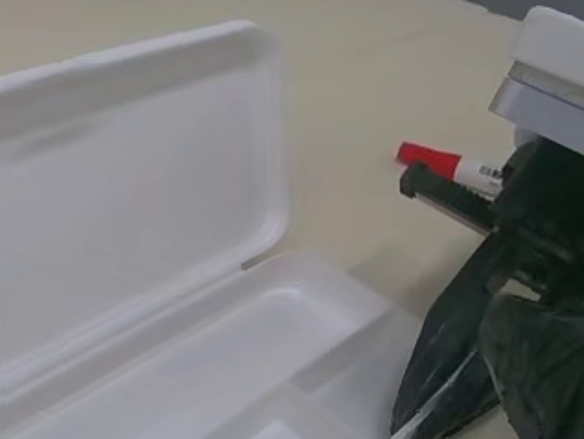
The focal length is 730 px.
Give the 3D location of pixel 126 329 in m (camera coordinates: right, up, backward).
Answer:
(-0.065, -0.044, -0.281)

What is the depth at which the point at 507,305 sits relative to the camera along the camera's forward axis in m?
0.10

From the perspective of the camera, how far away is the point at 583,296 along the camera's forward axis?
0.24 meters

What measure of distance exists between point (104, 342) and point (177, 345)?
3.2 centimetres

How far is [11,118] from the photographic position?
23.2cm

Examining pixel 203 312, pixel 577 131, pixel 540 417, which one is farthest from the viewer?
pixel 203 312

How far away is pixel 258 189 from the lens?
34.3cm

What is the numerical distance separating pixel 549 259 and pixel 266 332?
116 mm

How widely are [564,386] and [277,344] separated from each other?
8.67 inches

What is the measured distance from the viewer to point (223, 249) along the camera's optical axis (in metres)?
0.33

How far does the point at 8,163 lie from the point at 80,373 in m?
0.08

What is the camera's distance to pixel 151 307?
298 mm

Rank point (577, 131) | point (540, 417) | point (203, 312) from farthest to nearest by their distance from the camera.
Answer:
point (203, 312)
point (577, 131)
point (540, 417)

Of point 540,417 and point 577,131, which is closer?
point 540,417

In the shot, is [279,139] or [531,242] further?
[279,139]

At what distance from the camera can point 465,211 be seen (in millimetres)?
279

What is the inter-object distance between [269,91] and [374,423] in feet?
0.50

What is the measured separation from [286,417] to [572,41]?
15.4 centimetres

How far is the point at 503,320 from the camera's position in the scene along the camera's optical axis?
4.07 inches

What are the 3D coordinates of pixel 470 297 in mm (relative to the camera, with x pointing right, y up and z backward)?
(59, -27, -255)

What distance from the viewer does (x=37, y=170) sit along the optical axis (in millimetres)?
247

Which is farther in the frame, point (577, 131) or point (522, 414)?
point (577, 131)

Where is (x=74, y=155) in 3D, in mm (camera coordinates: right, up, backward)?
(-78, 23, -258)
